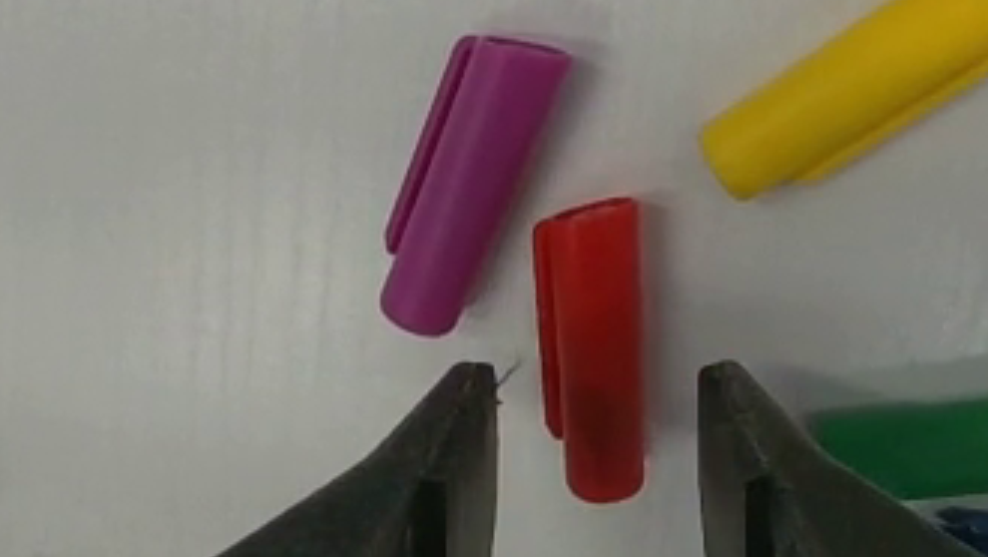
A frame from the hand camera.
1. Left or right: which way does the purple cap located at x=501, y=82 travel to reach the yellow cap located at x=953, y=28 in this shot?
right
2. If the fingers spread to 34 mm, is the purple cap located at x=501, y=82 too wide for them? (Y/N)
N
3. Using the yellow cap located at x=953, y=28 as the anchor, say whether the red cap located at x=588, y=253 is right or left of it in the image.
left
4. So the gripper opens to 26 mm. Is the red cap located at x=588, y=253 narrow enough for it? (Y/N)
Y
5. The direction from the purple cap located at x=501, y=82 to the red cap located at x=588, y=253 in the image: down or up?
down
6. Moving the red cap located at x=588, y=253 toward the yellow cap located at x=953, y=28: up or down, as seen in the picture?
up
